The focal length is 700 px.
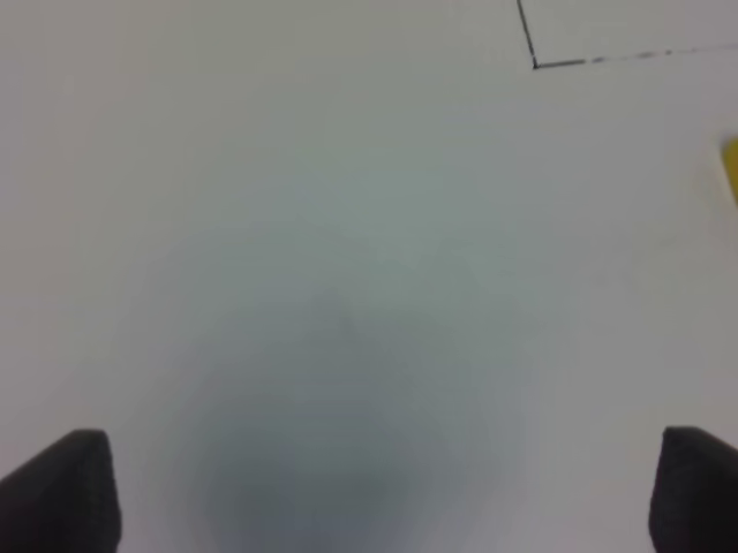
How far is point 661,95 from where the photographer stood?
1.501 feet

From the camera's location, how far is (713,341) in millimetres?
410

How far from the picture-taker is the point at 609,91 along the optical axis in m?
0.46

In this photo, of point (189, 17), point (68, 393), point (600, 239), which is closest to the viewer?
point (68, 393)

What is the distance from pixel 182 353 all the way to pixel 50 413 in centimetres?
7.6

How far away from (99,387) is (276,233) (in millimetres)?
131

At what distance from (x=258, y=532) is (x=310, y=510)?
0.03 metres

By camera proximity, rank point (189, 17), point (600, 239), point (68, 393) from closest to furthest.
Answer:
point (68, 393), point (600, 239), point (189, 17)

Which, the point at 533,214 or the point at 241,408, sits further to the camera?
the point at 533,214

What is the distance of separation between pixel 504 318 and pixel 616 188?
112mm

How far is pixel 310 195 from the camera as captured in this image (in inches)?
16.91

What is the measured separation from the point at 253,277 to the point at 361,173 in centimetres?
9.3

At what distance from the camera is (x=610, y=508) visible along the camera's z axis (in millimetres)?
380

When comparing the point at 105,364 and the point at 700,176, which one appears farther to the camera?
the point at 700,176

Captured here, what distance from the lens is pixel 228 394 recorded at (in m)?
0.39

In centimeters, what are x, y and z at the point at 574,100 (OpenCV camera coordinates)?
(13.3, -11.1, 45.4)

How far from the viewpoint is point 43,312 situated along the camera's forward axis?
1.319 ft

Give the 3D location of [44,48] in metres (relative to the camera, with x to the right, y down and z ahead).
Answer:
(-0.207, -0.143, 0.454)

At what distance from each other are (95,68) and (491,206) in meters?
0.27

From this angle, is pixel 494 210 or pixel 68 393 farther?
pixel 494 210

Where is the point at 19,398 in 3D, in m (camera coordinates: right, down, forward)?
(-0.190, 0.069, 0.387)

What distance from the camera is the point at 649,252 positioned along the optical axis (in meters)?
0.43

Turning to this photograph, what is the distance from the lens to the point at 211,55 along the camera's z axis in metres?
0.46
